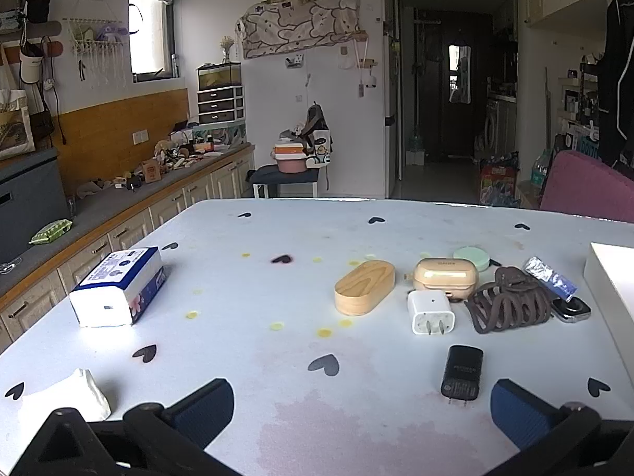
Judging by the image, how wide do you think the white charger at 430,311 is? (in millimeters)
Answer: 44 millimeters
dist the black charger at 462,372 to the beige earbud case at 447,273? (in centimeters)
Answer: 14.5 centimeters
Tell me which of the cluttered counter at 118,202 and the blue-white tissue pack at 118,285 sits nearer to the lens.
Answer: the blue-white tissue pack
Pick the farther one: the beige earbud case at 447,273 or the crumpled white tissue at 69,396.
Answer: the beige earbud case
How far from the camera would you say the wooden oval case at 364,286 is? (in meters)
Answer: 0.422 meters
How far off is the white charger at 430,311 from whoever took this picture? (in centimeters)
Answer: 37.2 centimeters
